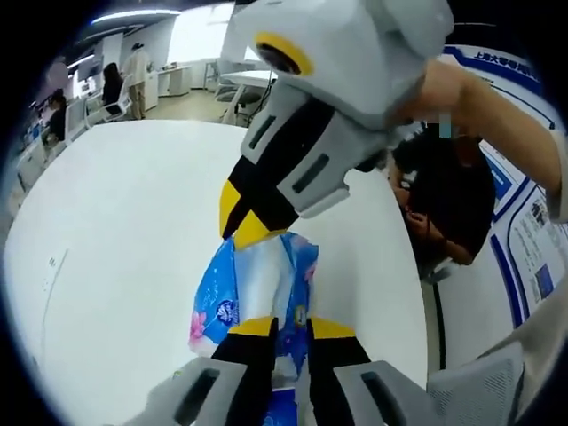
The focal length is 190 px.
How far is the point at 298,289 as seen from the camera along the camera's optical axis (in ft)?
0.472

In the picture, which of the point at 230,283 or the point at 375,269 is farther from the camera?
the point at 375,269

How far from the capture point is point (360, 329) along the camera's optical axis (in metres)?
0.188

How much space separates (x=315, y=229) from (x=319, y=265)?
5.8 centimetres

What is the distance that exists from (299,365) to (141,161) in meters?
0.426

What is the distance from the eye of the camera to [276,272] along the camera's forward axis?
142mm

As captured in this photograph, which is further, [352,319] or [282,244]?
[352,319]

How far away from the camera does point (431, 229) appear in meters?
0.540

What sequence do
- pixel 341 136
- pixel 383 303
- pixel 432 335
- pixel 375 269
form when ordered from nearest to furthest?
pixel 341 136 < pixel 383 303 < pixel 375 269 < pixel 432 335

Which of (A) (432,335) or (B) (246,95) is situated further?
(B) (246,95)

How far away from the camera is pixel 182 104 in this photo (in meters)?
2.271

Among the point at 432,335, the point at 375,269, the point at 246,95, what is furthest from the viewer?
the point at 246,95

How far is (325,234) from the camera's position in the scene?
0.866 feet

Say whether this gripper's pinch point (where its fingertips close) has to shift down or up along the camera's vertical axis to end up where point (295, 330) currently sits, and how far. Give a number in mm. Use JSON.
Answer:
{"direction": "down", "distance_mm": 26}

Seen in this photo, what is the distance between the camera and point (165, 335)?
13.1 cm

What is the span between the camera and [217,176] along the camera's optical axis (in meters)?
0.285

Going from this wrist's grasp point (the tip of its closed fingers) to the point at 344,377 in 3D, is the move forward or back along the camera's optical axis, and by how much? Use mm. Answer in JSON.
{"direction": "back", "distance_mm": 73}

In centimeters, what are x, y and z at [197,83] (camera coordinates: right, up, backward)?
(-208.9, 323.0, -271.9)

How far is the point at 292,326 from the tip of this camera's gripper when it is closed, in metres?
0.022

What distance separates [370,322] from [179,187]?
1.087ft

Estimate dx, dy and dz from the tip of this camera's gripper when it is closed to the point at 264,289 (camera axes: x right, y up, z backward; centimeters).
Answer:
(-1.9, 0.7, -0.8)

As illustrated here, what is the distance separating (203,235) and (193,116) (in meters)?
2.713

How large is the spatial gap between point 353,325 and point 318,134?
19.8cm

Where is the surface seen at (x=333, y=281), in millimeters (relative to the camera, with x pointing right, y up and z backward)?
(50, -62, -221)

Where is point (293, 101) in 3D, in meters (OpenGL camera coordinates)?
(0.000, 0.077, -0.091)

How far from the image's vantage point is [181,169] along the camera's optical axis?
0.905ft

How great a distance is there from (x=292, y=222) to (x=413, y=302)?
0.242 meters
